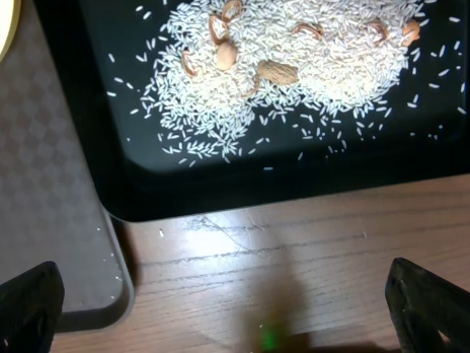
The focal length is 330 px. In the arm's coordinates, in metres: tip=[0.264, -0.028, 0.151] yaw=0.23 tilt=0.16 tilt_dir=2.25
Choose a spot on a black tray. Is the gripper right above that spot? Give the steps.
Black tray: pixel (152, 189)
Where the gripper would land: (234, 155)
Error right in the image ≈ -0.065 m
Error up in the image ≈ -0.030 m
Image right, in the arm's axes = (cos(yaw), sin(yaw)) = (cos(0.23), sin(0.23)) = (0.974, 0.228)
Image up, in the arm's axes = (-sin(yaw), cos(yaw)) = (-0.228, 0.974)
Move = error right · image right + error up · image up = -0.065 · (0.974, 0.228) + (-0.030) · (-0.228, 0.974) = (-0.056, -0.044) m
Goal = tip + move = (0.264, -0.028) + (-0.056, -0.044) = (0.208, -0.072) m
Length of the move = √((-0.056)² + (-0.044)²) = 0.071 m
Lined up (within 0.02 m)? 0.071 ≥ 0.02, so no
